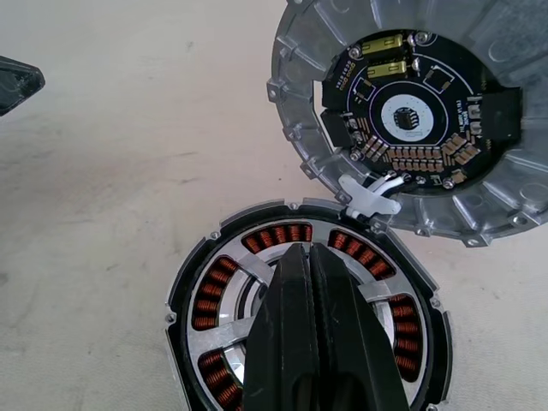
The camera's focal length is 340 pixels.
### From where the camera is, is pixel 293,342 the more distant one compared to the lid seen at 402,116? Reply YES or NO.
NO

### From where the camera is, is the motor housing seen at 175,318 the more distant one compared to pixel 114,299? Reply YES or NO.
NO

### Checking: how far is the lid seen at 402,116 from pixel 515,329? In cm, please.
Around 10.5 cm

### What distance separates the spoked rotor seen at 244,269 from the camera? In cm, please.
Around 11.7 cm

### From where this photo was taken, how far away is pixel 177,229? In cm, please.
Around 15.8 cm

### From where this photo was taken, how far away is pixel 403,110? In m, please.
Around 0.097 m

